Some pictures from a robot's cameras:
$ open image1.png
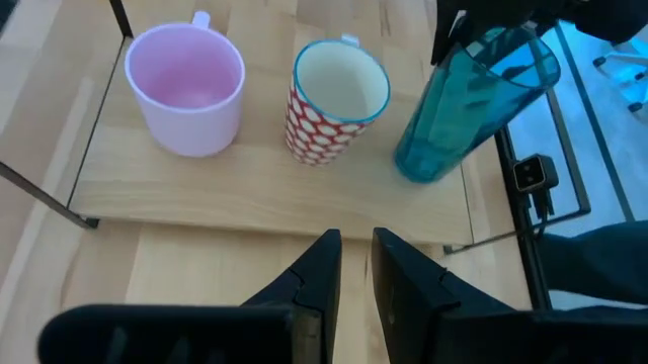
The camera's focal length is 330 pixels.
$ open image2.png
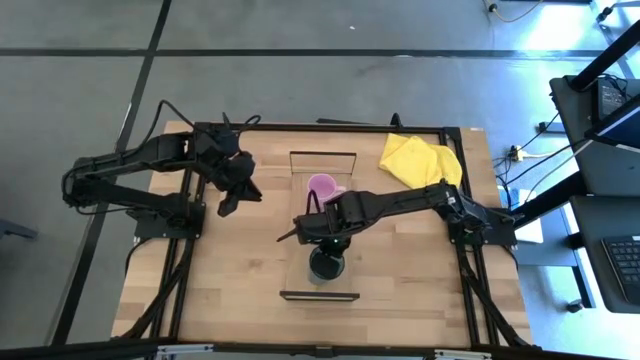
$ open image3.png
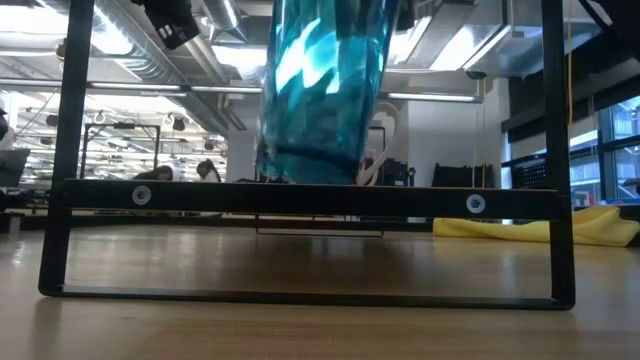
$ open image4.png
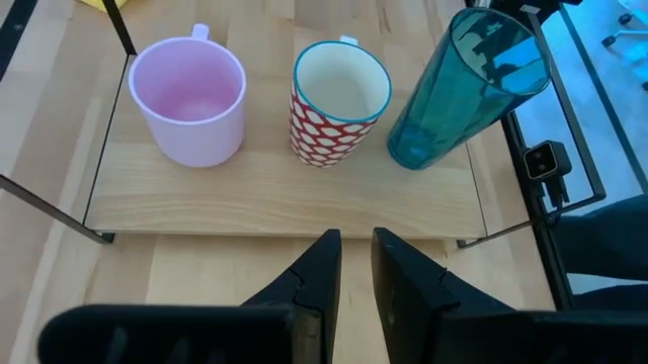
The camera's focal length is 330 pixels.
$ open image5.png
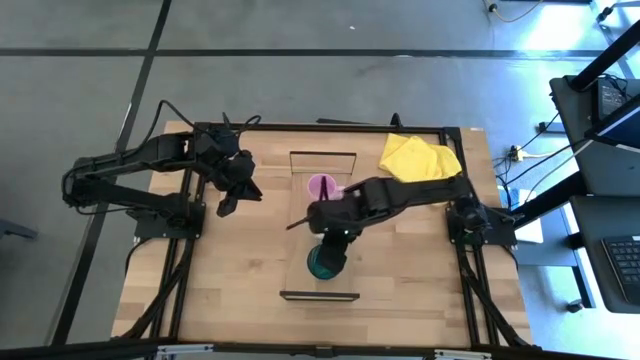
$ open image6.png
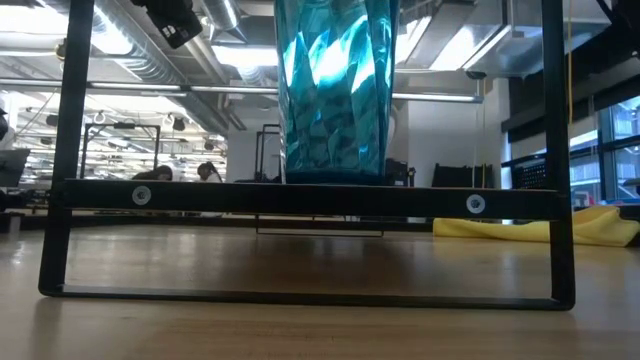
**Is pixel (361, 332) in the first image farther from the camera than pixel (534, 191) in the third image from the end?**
Nope

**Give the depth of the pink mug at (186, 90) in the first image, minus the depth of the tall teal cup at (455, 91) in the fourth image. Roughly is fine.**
2in

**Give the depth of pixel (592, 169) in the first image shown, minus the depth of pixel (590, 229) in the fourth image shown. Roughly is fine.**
70in

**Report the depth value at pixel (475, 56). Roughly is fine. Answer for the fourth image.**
12in

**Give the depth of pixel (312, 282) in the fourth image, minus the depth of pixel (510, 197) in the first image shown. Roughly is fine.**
-16in

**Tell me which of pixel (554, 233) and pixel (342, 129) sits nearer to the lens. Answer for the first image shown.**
Pixel (342, 129)

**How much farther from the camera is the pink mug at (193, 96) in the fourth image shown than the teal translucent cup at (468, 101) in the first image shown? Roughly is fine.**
2in

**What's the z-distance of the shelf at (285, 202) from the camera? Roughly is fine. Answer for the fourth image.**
13in

